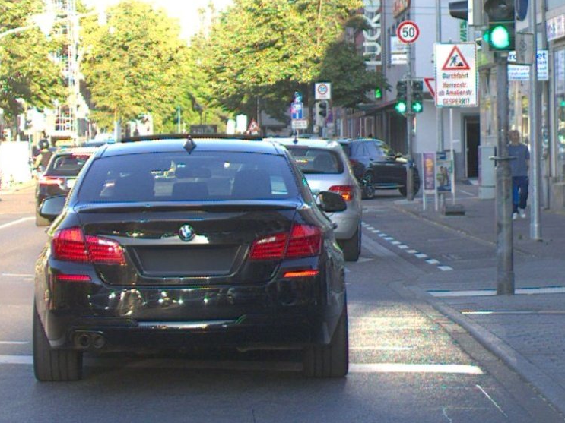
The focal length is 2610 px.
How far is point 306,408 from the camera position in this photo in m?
14.2

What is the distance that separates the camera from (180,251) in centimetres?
1457

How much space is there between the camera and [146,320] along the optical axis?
14484mm

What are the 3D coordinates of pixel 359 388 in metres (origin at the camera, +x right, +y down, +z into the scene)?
(0.45, 1.03, 15.30)

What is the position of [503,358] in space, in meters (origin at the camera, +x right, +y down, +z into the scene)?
(1.46, 0.97, 17.23)

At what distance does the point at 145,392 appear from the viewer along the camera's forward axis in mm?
15234

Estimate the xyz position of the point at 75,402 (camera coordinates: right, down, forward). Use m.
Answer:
(-1.17, 1.07, 14.79)

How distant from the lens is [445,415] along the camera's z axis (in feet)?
45.2

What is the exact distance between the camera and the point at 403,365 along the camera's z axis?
16516 mm

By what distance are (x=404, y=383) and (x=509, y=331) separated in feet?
13.5

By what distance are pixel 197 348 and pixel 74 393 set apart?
3.51 feet

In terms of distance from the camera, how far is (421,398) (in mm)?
14747

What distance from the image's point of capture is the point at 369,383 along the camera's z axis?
1554 cm

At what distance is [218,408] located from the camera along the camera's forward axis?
14197 mm

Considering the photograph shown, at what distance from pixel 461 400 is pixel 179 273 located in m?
1.72

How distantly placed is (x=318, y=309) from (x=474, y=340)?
440 cm

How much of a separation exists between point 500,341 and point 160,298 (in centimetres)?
469

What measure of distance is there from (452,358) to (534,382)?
1.63 metres
